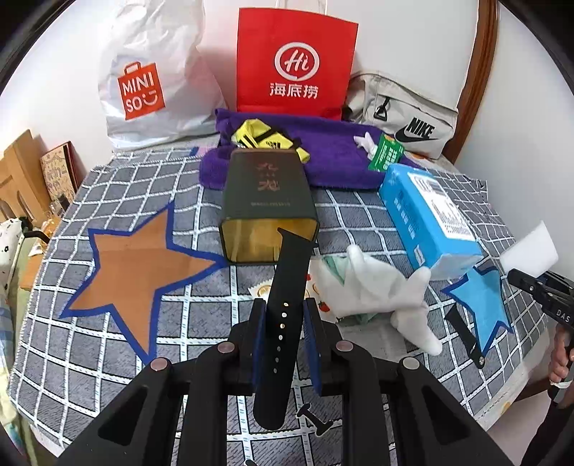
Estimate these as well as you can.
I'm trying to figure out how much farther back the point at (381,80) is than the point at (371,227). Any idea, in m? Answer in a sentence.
The point at (381,80) is more remote from the camera than the point at (371,227) by 0.086 m.
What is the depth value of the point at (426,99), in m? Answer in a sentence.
The point at (426,99) has a depth from the camera of 0.362 m.
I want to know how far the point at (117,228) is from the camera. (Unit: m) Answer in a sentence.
The depth of the point at (117,228) is 0.213 m.
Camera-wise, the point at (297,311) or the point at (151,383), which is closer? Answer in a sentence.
Depth-wise, of the point at (297,311) and the point at (151,383), the nearer is the point at (151,383).
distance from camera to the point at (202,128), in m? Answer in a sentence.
The point at (202,128) appears at a camera distance of 0.347 m.
